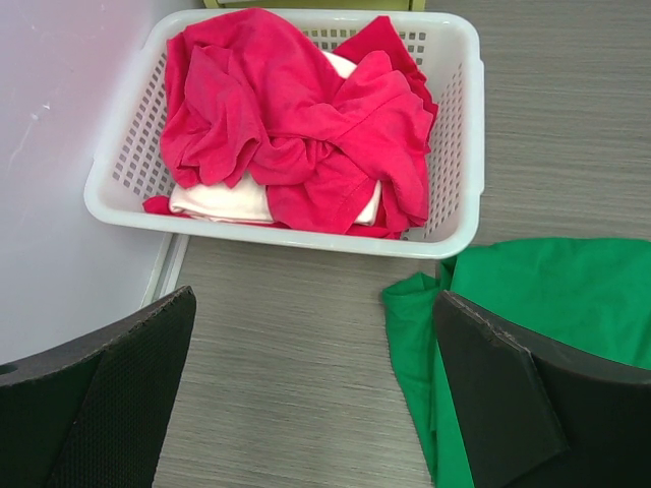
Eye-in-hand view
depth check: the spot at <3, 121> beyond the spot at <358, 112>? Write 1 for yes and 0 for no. 0
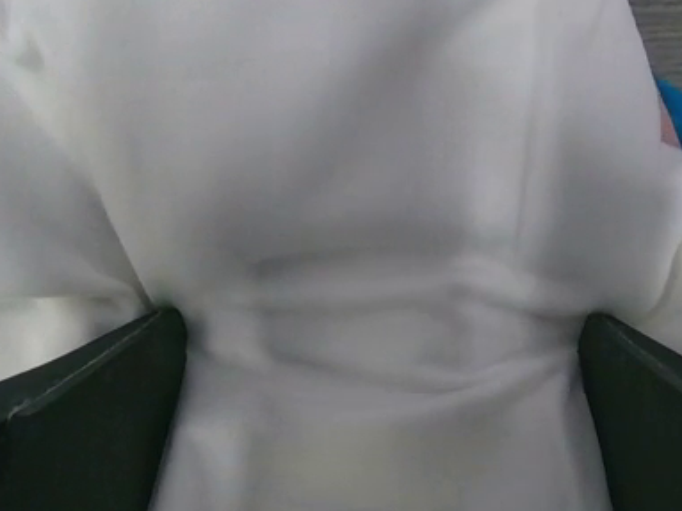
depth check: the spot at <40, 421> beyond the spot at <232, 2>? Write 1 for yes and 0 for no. 0
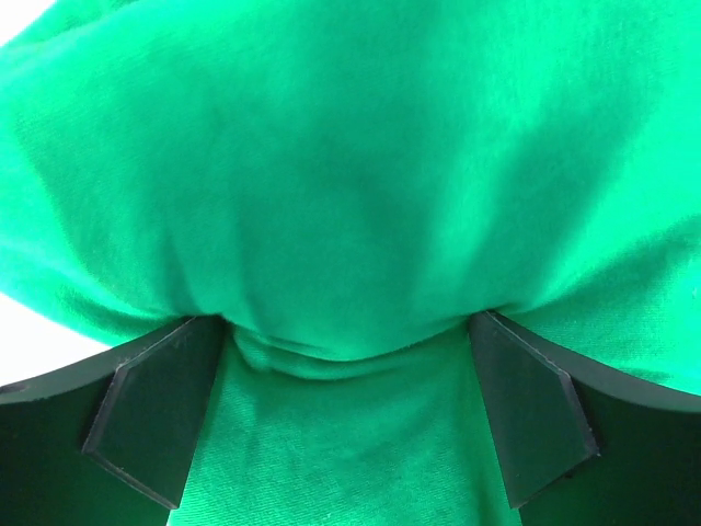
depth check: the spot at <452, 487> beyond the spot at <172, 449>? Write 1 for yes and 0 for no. 1
